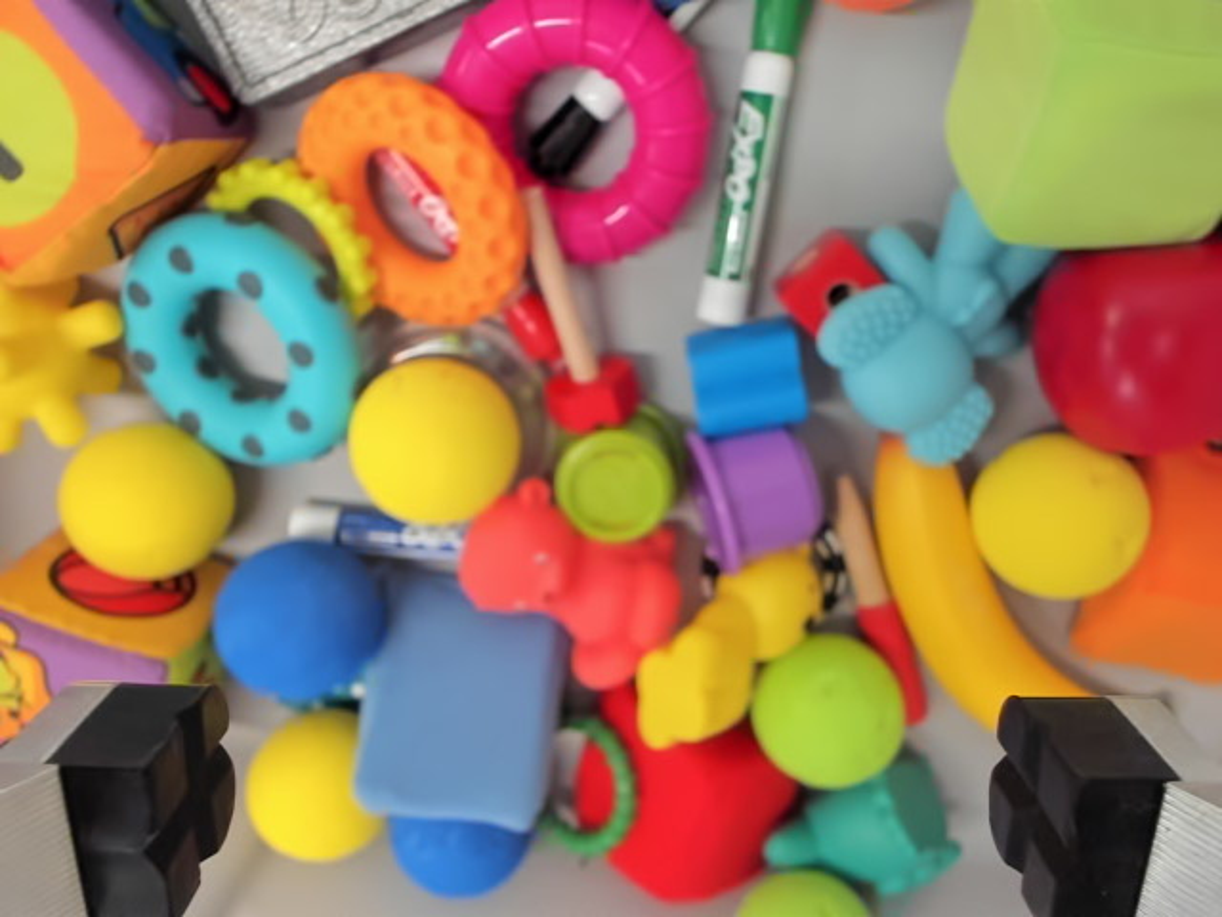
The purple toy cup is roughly 0.044 metres across.
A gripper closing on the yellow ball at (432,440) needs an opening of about 0.060 metres.
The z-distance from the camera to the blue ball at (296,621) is 0.355 metres.
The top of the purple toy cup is 0.055 metres above the work surface.
